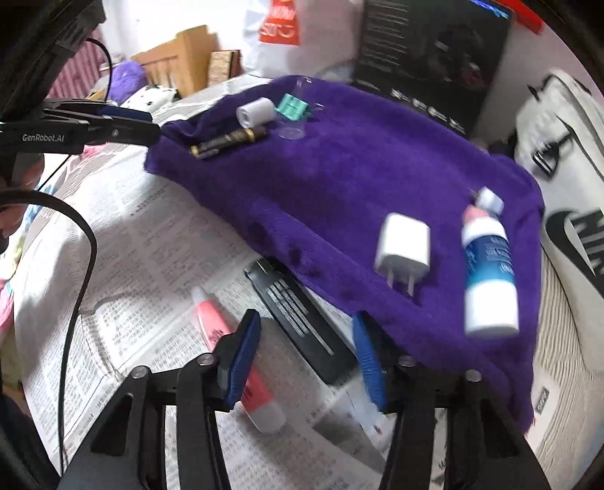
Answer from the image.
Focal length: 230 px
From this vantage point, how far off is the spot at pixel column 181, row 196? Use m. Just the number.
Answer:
0.175
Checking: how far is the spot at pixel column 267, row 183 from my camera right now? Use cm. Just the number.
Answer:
17.4
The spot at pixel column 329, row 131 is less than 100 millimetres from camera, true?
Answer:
Nope
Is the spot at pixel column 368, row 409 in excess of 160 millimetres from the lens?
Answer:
Nope
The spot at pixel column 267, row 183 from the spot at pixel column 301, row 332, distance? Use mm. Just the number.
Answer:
117
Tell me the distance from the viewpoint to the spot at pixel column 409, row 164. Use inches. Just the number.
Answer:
7.7
